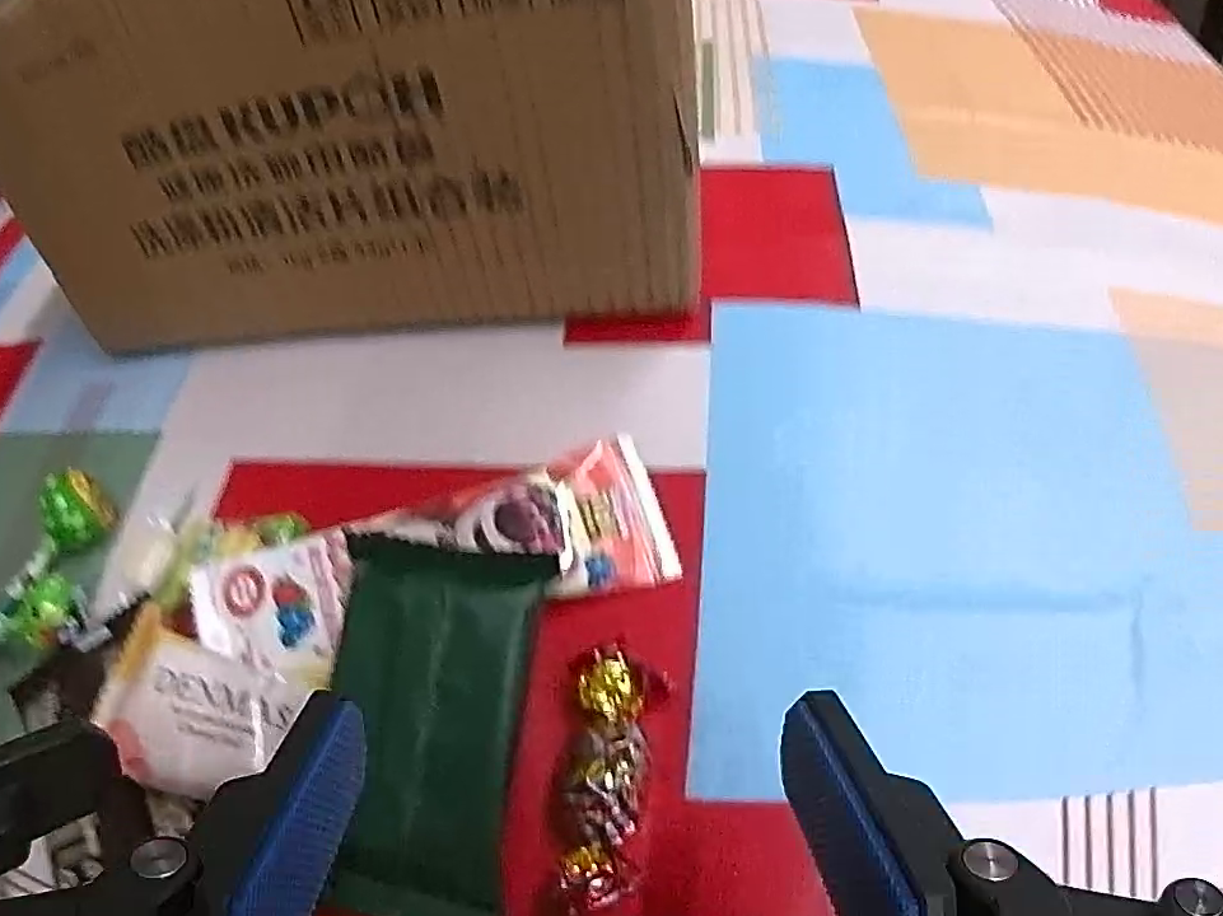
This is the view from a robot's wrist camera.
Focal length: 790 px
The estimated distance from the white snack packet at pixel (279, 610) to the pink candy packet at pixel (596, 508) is 9 cm.
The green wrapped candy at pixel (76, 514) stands 2 cm high.
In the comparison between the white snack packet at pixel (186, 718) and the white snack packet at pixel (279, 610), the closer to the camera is the white snack packet at pixel (186, 718).
